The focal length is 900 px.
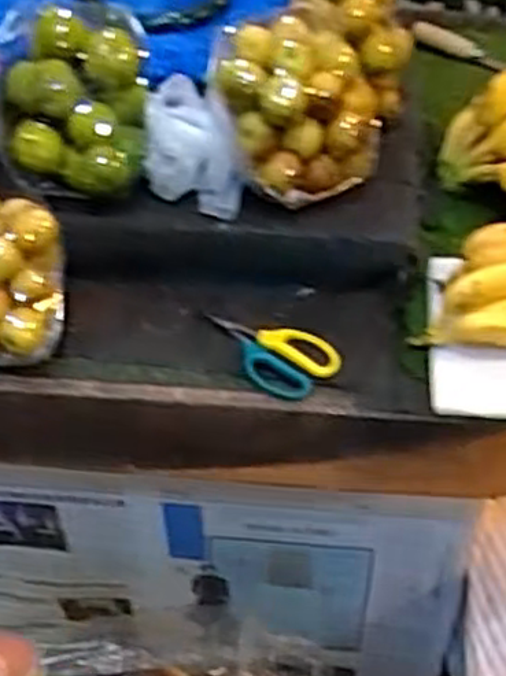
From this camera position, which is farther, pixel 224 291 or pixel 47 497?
pixel 47 497

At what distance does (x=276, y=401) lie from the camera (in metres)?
0.77

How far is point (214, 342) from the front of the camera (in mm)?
830

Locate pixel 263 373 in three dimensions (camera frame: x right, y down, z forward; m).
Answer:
(0.010, 0.033, 0.793)

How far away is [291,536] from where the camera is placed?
104.7 centimetres

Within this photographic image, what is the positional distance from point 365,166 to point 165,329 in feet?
0.77

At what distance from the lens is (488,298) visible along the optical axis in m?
0.78

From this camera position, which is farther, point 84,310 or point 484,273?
point 84,310

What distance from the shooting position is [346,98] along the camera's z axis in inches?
32.07

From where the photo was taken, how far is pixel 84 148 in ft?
2.74

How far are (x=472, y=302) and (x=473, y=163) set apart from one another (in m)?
0.24

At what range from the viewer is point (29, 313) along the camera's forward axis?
792 mm

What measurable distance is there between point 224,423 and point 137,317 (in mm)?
153

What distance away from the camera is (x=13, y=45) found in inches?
34.40

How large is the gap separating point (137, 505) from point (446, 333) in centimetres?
45.4

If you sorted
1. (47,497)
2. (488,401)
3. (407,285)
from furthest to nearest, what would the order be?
(47,497) > (407,285) > (488,401)

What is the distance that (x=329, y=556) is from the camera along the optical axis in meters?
1.07

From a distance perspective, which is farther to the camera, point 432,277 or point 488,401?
point 432,277

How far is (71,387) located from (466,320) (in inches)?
13.47

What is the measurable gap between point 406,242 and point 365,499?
1.014ft

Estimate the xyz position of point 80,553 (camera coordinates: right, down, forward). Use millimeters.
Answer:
(-223, 278, 1137)

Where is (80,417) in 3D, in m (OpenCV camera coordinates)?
(-0.151, 0.072, 0.793)

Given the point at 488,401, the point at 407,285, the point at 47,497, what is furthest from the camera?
the point at 47,497
